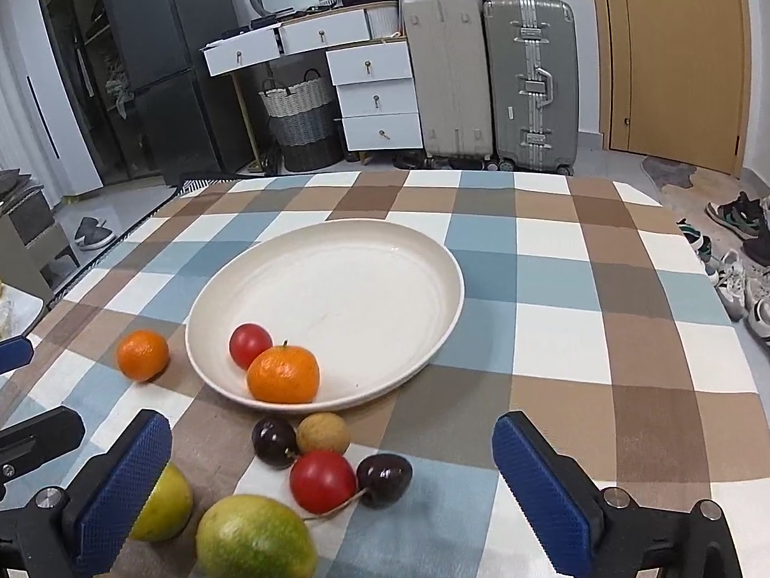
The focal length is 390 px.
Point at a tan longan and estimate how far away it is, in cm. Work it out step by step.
Position in the image: (324, 433)
Edge pixels: (296, 433), (349, 433)
Span in pixels = 349 - 296 = 53 px
Actual span ~ 2.9 cm
Depth = focal length * actual span / span in pixels = 390 * 2.9 / 53 = 21.3 cm
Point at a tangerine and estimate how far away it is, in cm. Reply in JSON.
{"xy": [284, 374], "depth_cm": 22.3}
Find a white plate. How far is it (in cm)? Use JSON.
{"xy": [378, 274], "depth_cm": 33.2}
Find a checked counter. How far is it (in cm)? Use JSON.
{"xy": [601, 351], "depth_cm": 22.7}
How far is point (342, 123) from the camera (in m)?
1.805
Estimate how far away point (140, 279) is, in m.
0.444
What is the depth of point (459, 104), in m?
1.512
